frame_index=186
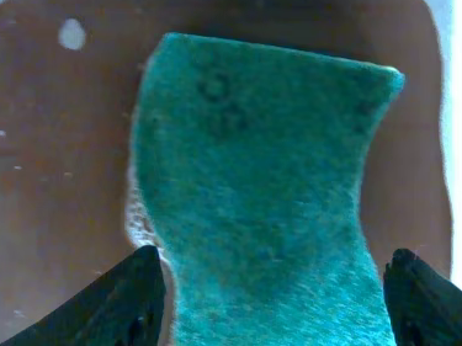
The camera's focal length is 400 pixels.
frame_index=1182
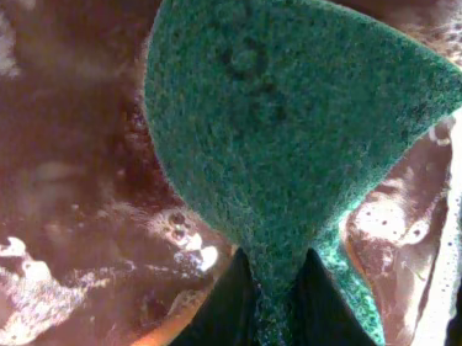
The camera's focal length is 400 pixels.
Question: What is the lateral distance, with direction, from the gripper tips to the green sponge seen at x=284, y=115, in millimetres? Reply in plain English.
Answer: For the green sponge seen at x=284, y=115: 3 millimeters right.

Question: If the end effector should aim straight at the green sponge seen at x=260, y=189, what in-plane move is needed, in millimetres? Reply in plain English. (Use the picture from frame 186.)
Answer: Jog 3 millimeters left and 10 millimeters up.

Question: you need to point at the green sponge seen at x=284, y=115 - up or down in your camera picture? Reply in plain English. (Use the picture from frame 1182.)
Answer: Go up.

